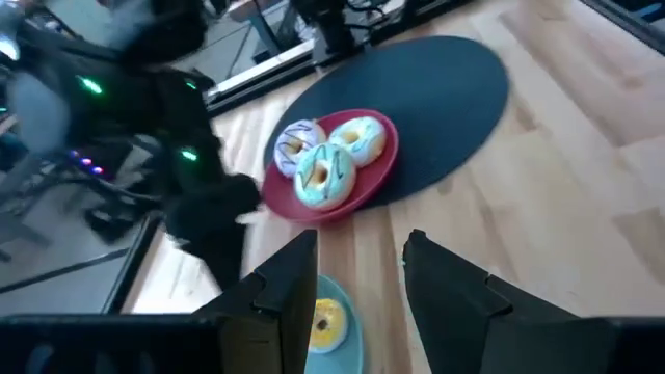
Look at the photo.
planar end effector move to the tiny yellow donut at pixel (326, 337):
Left: 1.8 centimetres, then down: 16.8 centimetres.
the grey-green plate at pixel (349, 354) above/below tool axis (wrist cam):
Down: 18.0 centimetres.
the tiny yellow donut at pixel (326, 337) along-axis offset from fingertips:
13.8 centimetres.
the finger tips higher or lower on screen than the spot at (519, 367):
Higher.
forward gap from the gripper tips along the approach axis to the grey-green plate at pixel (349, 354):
12.9 centimetres.
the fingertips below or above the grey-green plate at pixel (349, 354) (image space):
Above.
